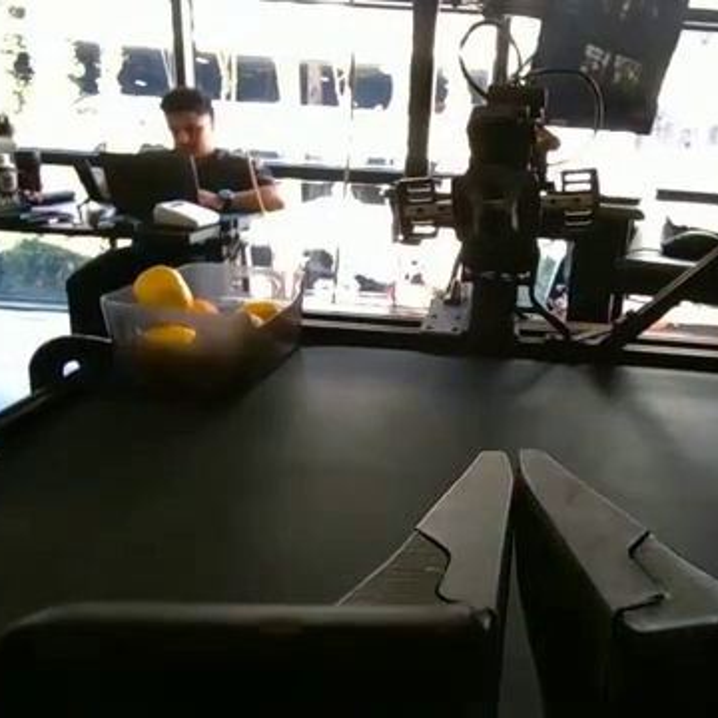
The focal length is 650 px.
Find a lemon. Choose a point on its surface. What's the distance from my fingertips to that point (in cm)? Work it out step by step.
Where the fingertips would meet: at (516, 478), depth ~ 11.0 cm
Lemon: at (160, 288), depth ~ 60.4 cm
Forward = object depth - fingertip depth = 60.4 - 11.0 = 49.4 cm
Right of the fingertips ~ -28.8 cm
Down from the fingertips ~ -9.2 cm
Total distance = sqrt(forward**2 + right**2 + down**2) = sqrt(49.4**2 + (-28.8)**2 + (-9.2)**2) = 57.9 cm
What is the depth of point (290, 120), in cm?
277.9
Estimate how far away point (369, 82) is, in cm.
273.4
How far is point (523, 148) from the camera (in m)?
0.625
